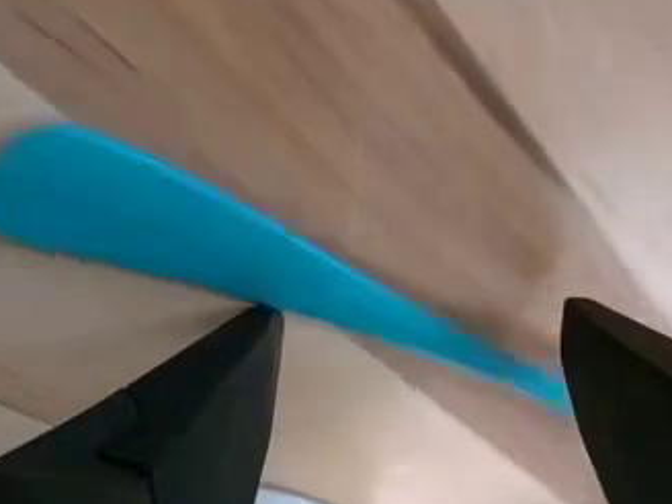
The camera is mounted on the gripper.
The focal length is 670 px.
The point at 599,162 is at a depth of 80 millimetres.
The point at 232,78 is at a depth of 68 millimetres.
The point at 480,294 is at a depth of 91 millimetres.
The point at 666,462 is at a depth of 75 millimetres.
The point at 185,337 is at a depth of 94 millimetres.
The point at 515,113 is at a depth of 73 millimetres.
